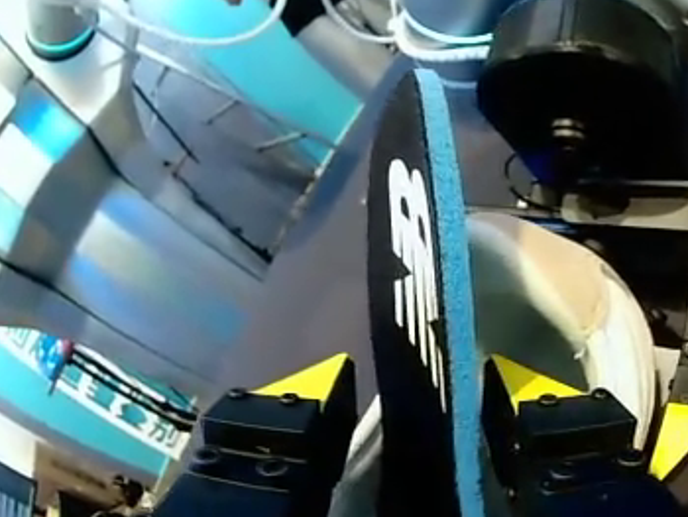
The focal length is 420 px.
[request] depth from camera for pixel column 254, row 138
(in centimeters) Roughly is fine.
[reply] ~231 cm
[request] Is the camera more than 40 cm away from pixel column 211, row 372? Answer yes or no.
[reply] yes
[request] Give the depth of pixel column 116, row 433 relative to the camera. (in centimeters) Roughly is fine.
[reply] ~191 cm
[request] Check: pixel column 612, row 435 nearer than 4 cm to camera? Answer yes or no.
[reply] no
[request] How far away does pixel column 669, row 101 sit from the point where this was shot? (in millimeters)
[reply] ~86 mm
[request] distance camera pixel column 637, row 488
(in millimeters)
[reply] ~55 mm
